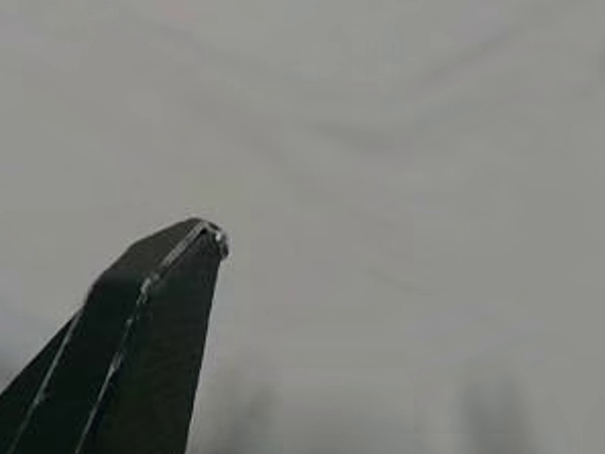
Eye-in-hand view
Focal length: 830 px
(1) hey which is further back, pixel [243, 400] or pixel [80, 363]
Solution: pixel [243, 400]
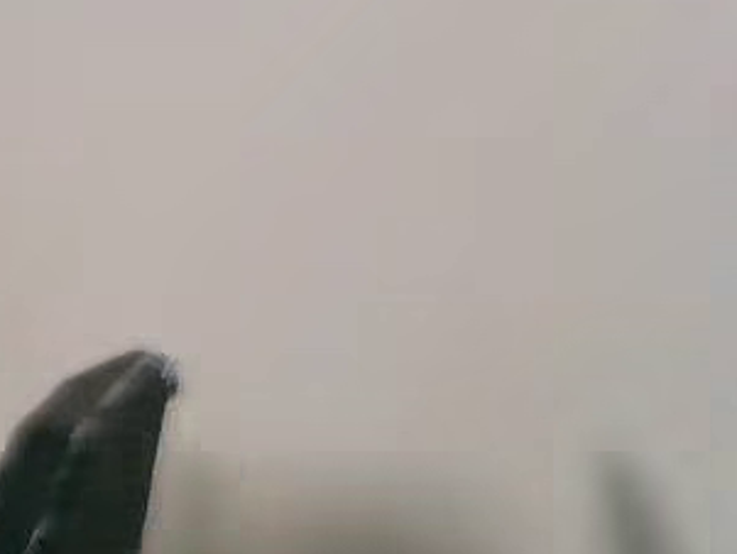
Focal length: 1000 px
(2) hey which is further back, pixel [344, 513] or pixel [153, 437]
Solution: pixel [344, 513]
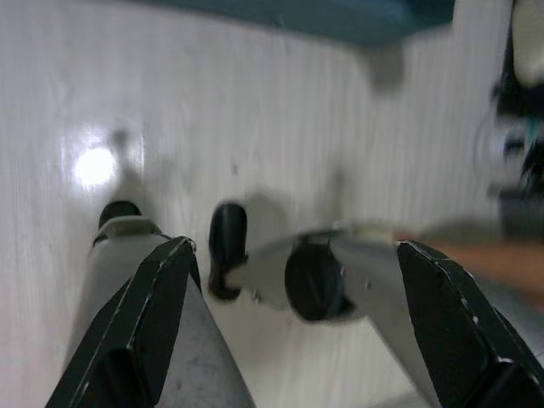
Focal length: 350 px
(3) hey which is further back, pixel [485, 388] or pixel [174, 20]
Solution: pixel [174, 20]
